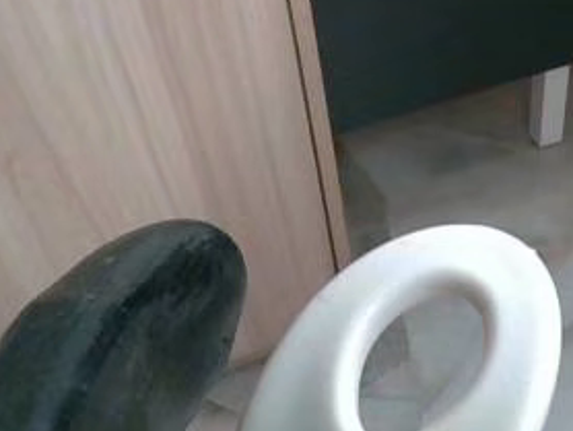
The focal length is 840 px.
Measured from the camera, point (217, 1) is 62 centimeters away.
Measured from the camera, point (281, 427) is 8 centimeters away.
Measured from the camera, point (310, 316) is 10 centimeters away.
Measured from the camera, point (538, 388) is 8 centimeters away.
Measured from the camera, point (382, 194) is 118 centimeters away.
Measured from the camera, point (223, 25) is 64 centimeters away.
